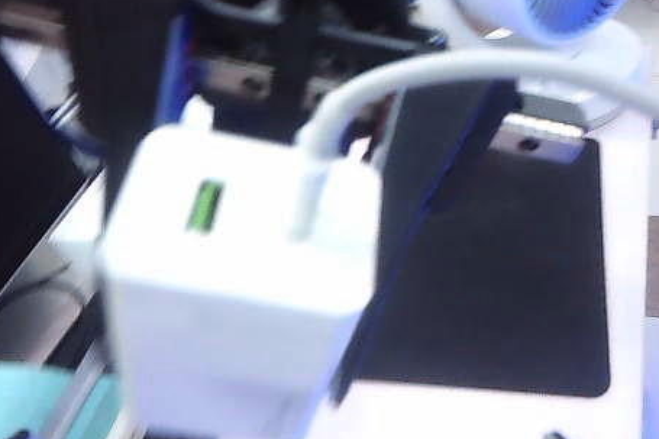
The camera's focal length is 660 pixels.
Find the true width of the white adapter. I need it in m. Round it. Reply in plain English. Answer: Probably around 0.04 m.
Say the depth of the white adapter. I need it in m. Round it. Reply in plain English. Answer: Maybe 0.11 m.
